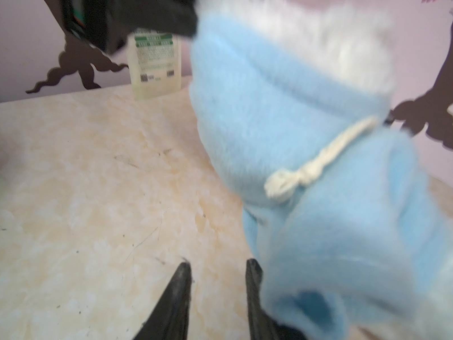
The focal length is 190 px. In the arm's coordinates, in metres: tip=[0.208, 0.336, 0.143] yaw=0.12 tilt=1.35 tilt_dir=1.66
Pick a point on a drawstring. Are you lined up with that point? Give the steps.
Drawstring: at (318, 160)
Going straight down, the gripper lands at: (198, 335)
Gap right in the image ≈ 0.032 m
Gap up in the image ≈ 0.015 m
Image right, in the arm's axes = (cos(yaw), sin(yaw)) = (cos(0.12), sin(0.12)) = (0.993, 0.120)
Image up, in the arm's axes = (-sin(yaw), cos(yaw)) = (-0.120, 0.993)
Move = gap right × image right + gap up × image up = 0.032 × (0.993, 0.120) + 0.015 × (-0.120, 0.993) = (0.030, 0.019) m
Goal = tip + move = (0.208, 0.336) + (0.030, 0.019) = (0.238, 0.355) m
Length of the move = √(0.030² + 0.019²) = 0.036 m
Lined up (within 0.02 m)? 0.036 ≥ 0.02, so no
